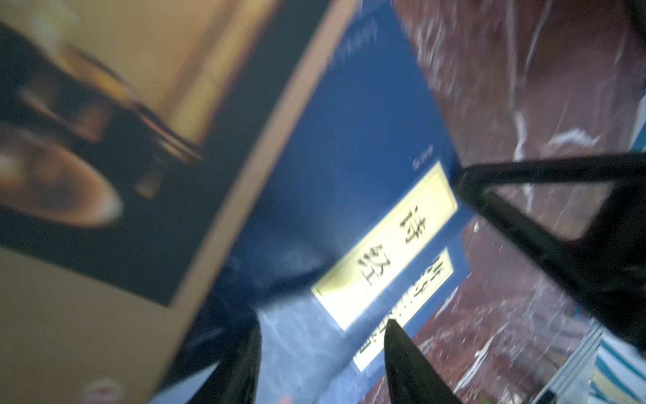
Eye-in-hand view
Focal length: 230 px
the yellow label at x=346, y=291 measured length:
9 cm
the yellow label at x=346, y=291 distance from viewpoint:
11 cm
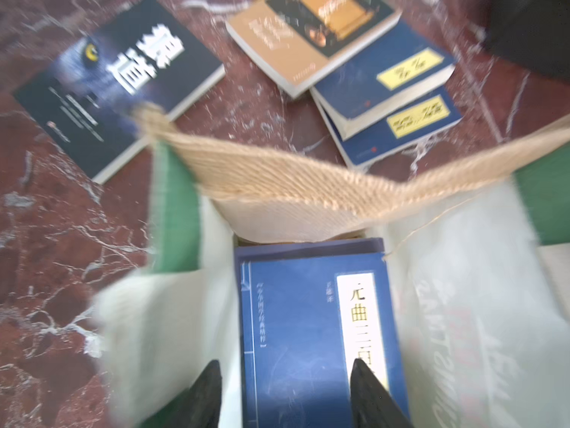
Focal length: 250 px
the blue book at x=400, y=68 distance from viewpoint:
34 cm
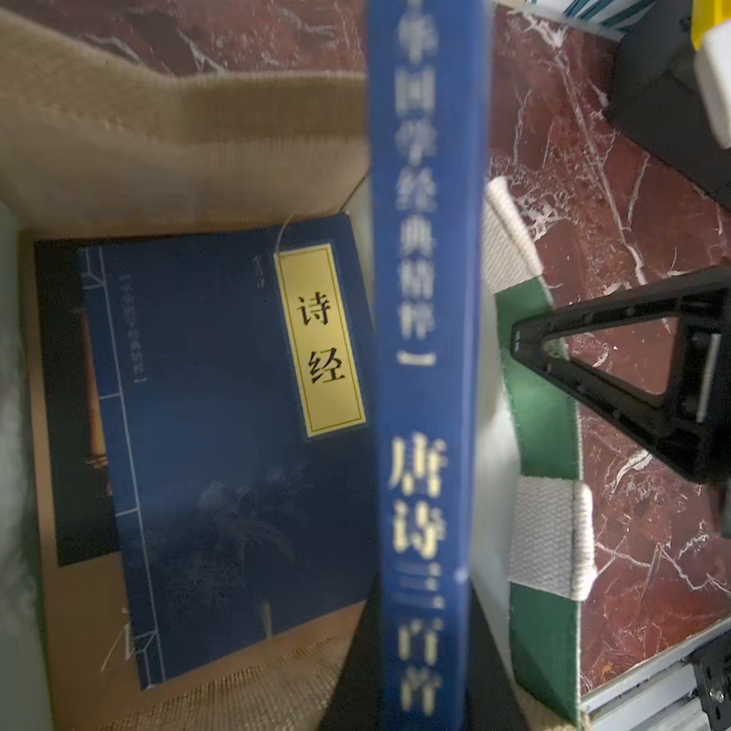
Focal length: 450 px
the sticker at x=326, y=374 distance from viewpoint:
23 cm
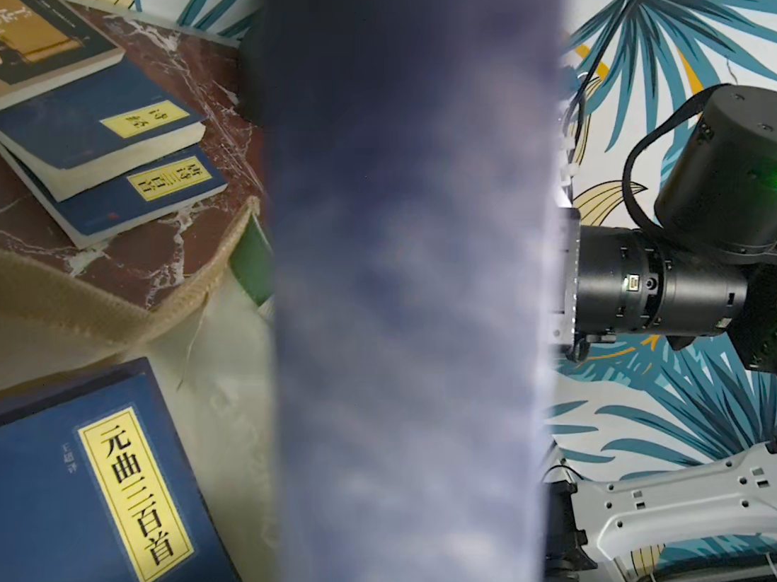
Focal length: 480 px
the yellow label at x=124, y=464 distance from viewpoint:
28 cm
